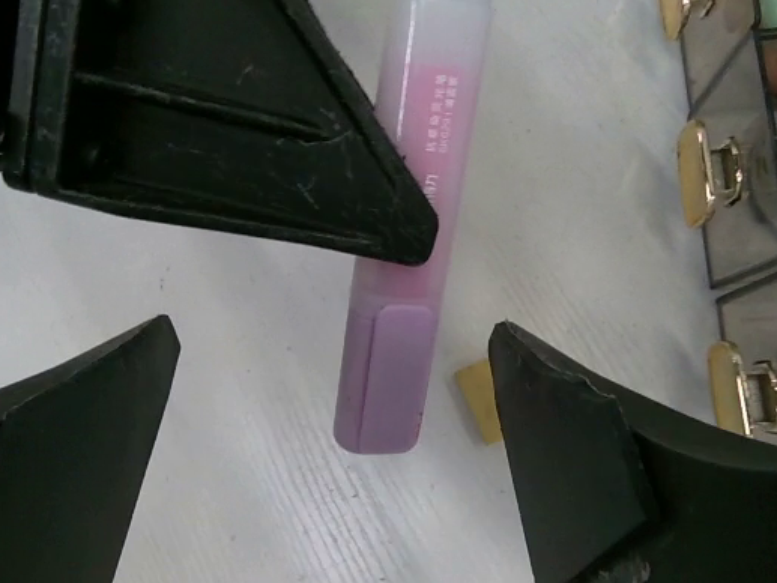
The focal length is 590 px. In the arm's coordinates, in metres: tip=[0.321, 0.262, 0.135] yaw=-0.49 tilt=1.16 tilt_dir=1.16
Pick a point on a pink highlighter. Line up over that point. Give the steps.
Pink highlighter: at (432, 74)
Where the gripper would land: (335, 338)
Gap right in the picture: about 0.029 m
Gap up in the picture: about 0.054 m
Picture right, in the arm's axes = (cos(yaw), sin(yaw)) = (cos(-0.49), sin(-0.49)) = (0.882, -0.471)
Picture up, in the arm's axes = (-sin(yaw), cos(yaw)) = (0.471, 0.882)
Move = gap right * picture right + gap up * picture up = 0.029 * (0.882, -0.471) + 0.054 * (0.471, 0.882) = (0.051, 0.034) m
New position = tip + move = (0.321, 0.262) + (0.051, 0.034) = (0.372, 0.296) m
Length of the move = sqrt(0.051^2 + 0.034^2) = 0.061 m
Lined up already (within 0.02 m)? 0.061 >= 0.02, so no
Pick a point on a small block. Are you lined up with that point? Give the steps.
Small block: at (474, 380)
Where the gripper would land: (335, 338)
Gap right in the picture: about 0.035 m
Gap up in the picture: about -0.003 m
Picture right, in the arm's axes = (cos(yaw), sin(yaw)) = (cos(-0.49), sin(-0.49)) = (0.882, -0.471)
Picture up, in the arm's axes = (-sin(yaw), cos(yaw)) = (0.471, 0.882)
Move = gap right * picture right + gap up * picture up = 0.035 * (0.882, -0.471) + (-0.003) * (0.471, 0.882) = (0.029, -0.019) m
New position = tip + move = (0.321, 0.262) + (0.029, -0.019) = (0.350, 0.243) m
Length of the move = sqrt(0.029^2 + (-0.019)^2) = 0.035 m
Lined up (within 0.02 m)? 0.035 >= 0.02, so no
